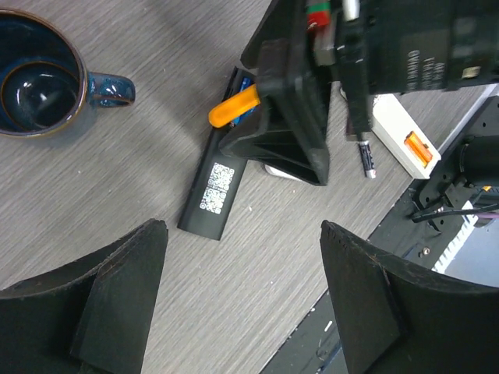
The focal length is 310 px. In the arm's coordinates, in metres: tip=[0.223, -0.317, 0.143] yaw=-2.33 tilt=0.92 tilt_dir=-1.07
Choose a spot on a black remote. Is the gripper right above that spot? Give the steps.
Black remote: at (212, 191)
Where the gripper would land: (194, 208)
Offset right in the image ~ 0.015 m
Offset up in the image ~ 0.014 m
Image right, in the arm's axes = (cos(yaw), sin(yaw)) = (cos(-2.33), sin(-2.33)) = (-0.688, -0.725)
Image up, in the arm's axes = (-sin(yaw), cos(yaw)) = (0.725, -0.688)
Move = offset right * image right + offset up * image up = 0.015 * (-0.688, -0.725) + 0.014 * (0.725, -0.688) = (0.000, -0.021) m
Target = tip + move = (0.223, -0.317) + (0.000, -0.021) = (0.223, -0.338) m
Length of the move = sqrt(0.000**2 + (-0.021)**2) = 0.021 m
Lined up (within 0.02 m)? 0.021 >= 0.02, so no
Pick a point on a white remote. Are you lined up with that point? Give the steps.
White remote: at (405, 140)
Where the gripper would land: (194, 208)
Offset right in the image ~ 0.233 m
Offset up in the image ~ 0.068 m
Image right, in the arm's axes = (cos(yaw), sin(yaw)) = (cos(-2.33), sin(-2.33)) = (-0.688, -0.725)
Image up, in the arm's axes = (-sin(yaw), cos(yaw)) = (0.725, -0.688)
Move = offset right * image right + offset up * image up = 0.233 * (-0.688, -0.725) + 0.068 * (0.725, -0.688) = (-0.111, -0.216) m
Target = tip + move = (0.223, -0.317) + (-0.111, -0.216) = (0.112, -0.533) m
Length of the move = sqrt((-0.111)**2 + (-0.216)**2) = 0.243 m
Lined up (within 0.02 m)? 0.243 >= 0.02, so no
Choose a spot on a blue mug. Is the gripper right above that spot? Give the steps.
Blue mug: at (39, 74)
Where the gripper would land: (194, 208)
Offset right in the image ~ -0.108 m
Offset up in the image ~ 0.096 m
Image right, in the arm's axes = (cos(yaw), sin(yaw)) = (cos(-2.33), sin(-2.33)) = (-0.688, -0.725)
Image up, in the arm's axes = (-sin(yaw), cos(yaw)) = (0.725, -0.688)
Move = offset right * image right + offset up * image up = -0.108 * (-0.688, -0.725) + 0.096 * (0.725, -0.688) = (0.144, 0.012) m
Target = tip + move = (0.223, -0.317) + (0.144, 0.012) = (0.367, -0.305) m
Length of the move = sqrt(0.144**2 + 0.012**2) = 0.144 m
Lined up (within 0.02 m)? 0.144 >= 0.02, so no
